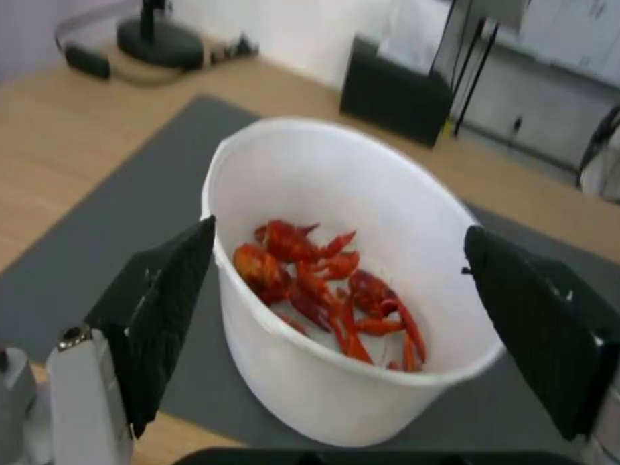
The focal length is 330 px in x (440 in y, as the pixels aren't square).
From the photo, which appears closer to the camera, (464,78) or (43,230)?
(43,230)

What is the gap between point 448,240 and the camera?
29.9cm

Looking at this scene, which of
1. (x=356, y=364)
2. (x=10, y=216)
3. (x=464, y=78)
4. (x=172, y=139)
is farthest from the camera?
(x=464, y=78)

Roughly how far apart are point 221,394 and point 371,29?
647 mm

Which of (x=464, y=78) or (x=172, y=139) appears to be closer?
(x=172, y=139)

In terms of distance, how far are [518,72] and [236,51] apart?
285.4 centimetres

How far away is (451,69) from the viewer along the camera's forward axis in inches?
106.26

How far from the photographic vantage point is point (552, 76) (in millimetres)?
2655

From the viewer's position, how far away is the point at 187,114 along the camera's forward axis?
480mm

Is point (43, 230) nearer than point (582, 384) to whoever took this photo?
No

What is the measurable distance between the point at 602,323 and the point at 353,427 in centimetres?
16.4

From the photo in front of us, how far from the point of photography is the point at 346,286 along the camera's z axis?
32.0cm

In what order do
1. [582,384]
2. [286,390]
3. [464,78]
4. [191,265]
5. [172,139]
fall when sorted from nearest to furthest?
[582,384]
[191,265]
[286,390]
[172,139]
[464,78]

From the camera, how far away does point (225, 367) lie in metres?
0.251

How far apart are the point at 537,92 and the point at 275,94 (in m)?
2.997

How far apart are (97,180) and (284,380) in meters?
0.274

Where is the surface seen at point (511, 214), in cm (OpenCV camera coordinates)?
(36.2, -2.5, 57.5)

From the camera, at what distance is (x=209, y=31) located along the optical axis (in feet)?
2.431

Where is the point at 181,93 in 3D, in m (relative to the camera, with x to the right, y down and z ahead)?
(-0.205, -0.166, 0.519)

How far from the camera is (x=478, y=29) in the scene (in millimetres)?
2307

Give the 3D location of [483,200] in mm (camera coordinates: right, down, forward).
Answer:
(314, -43, 581)

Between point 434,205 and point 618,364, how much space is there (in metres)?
0.254

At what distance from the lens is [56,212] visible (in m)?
0.300
